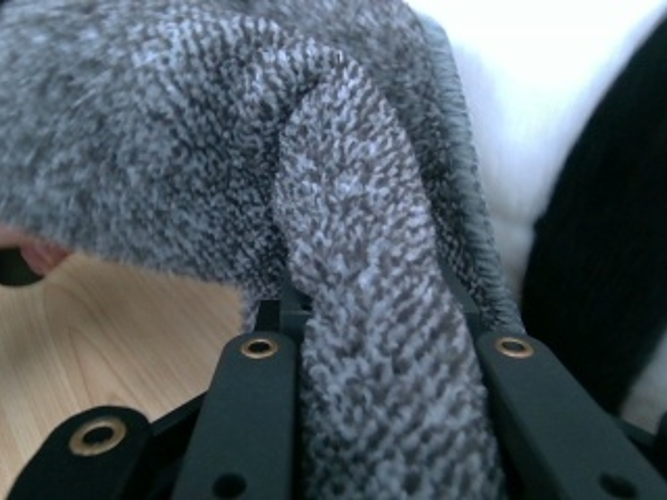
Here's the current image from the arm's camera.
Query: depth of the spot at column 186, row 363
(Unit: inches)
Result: 7.8 inches
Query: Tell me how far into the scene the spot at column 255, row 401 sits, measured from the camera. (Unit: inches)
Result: 2.4 inches
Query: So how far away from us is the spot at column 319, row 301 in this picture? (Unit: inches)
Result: 2.9 inches
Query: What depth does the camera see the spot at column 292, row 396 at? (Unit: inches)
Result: 2.5 inches
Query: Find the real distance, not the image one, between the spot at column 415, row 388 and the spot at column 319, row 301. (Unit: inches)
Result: 0.8 inches
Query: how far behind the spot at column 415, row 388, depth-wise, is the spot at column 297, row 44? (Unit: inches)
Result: 1.0 inches
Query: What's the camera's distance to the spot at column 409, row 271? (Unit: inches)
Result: 2.9 inches
